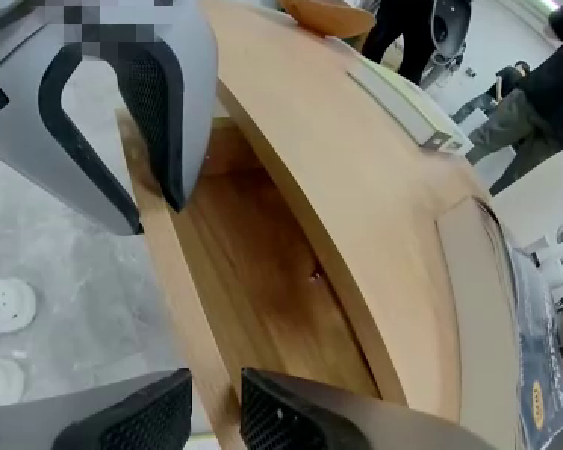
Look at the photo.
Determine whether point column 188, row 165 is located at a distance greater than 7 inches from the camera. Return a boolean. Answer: False
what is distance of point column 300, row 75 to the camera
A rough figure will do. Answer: 9 inches
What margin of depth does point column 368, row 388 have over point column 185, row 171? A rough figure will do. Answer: 3 inches
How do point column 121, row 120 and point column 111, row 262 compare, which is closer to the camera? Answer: Point column 121, row 120
